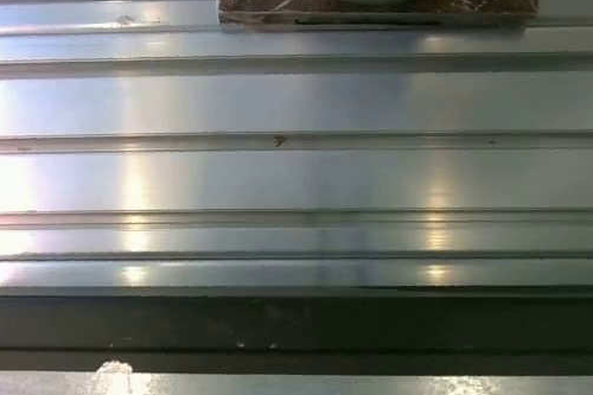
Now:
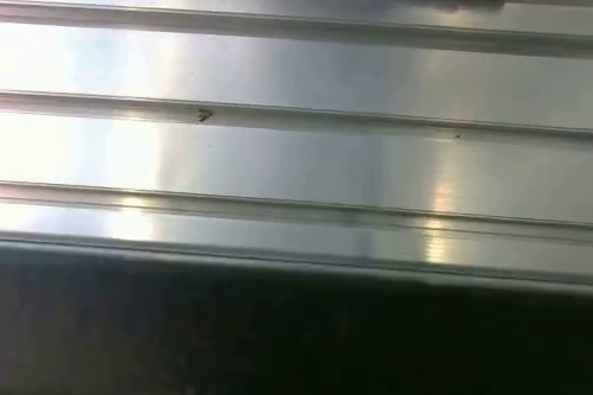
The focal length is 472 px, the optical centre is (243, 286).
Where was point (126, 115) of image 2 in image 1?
[214, 147]
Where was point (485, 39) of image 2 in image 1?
[511, 60]
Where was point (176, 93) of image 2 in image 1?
[255, 125]
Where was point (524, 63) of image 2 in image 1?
[545, 77]
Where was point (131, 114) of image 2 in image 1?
[218, 145]
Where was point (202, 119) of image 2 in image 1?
[278, 144]
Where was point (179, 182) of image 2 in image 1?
[263, 199]
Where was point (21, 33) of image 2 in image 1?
[121, 85]
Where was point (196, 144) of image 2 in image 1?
[274, 166]
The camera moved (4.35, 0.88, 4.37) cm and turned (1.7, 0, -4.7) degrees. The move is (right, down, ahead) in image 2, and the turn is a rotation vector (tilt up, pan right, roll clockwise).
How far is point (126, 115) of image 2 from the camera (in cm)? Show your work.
In image 1: (214, 147)
Lens distortion: small
Without the rotation = (214, 147) rotated by (-1.7, 0, 4.7) degrees = (225, 160)
Shift in x = 225 - 126 = 99 px
Pixels from centre = 225 - 243 = -18 px
Depth = (focal length * move right - pixels from centre * move ahead) / shift = (472 * 4.35 - (-18) * 4.37) / 99 = (2053.2 - (-78.66)) / 99 = 2131.86 / 99 = 21.5 cm
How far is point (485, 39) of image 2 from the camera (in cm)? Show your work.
In image 1: (511, 60)
Lens distortion: small
Without the rotation = (511, 60) rotated by (-1.7, 0, 4.7) degrees = (524, 99)
Shift in y = 99 - 39 = 60 px
Pixels from centre = 99 - 286 = -187 px
Depth = (focal length * move down - pixels from centre * move ahead) / shift = (472 * 0.88 - (-187) * 4.37) / 60 = (415.36 - (-817.19)) / 60 = 1232.55 / 60 = 20.5 cm
